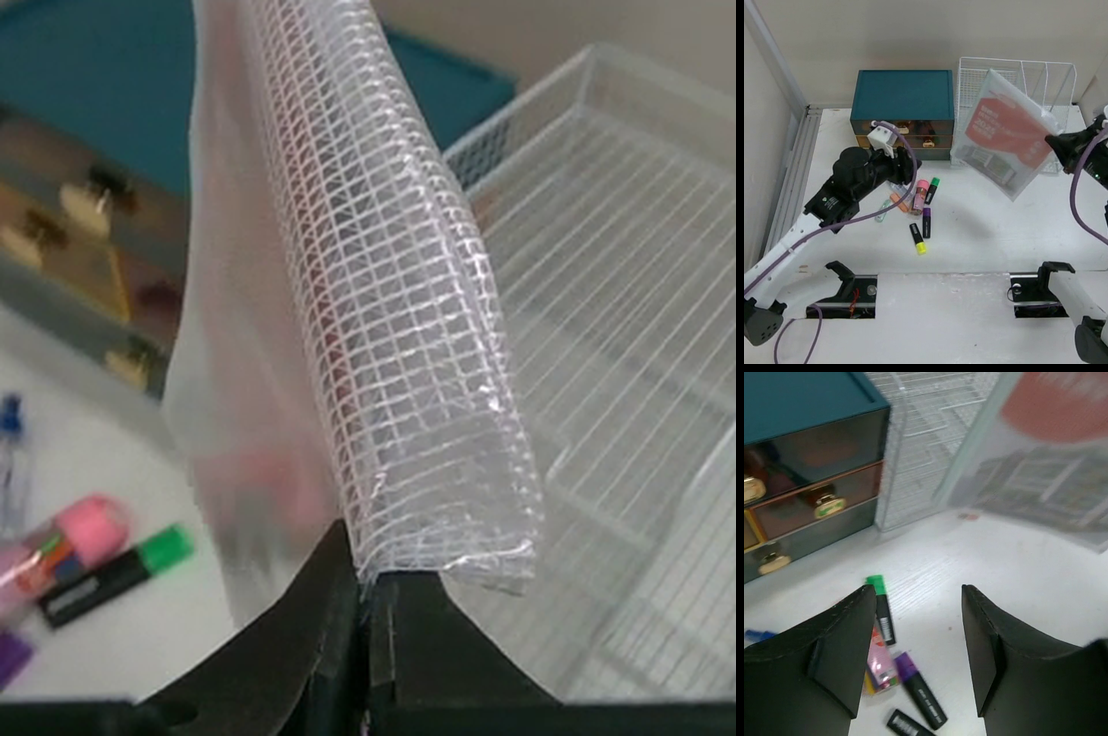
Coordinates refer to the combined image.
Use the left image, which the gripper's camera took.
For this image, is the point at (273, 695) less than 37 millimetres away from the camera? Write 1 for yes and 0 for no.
0
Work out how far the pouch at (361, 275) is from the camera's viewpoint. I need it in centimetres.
Around 13.9 centimetres
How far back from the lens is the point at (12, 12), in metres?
Around 0.641 metres
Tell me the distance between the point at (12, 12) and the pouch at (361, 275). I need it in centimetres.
Around 60.1 centimetres
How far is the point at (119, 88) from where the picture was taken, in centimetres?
Around 59.3 centimetres
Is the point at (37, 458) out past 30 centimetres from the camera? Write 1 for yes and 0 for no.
1
